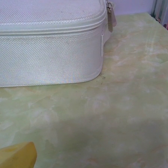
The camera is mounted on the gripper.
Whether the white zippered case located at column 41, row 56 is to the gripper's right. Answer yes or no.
no
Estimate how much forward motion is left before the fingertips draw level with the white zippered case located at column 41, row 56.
About 0.110 meters.
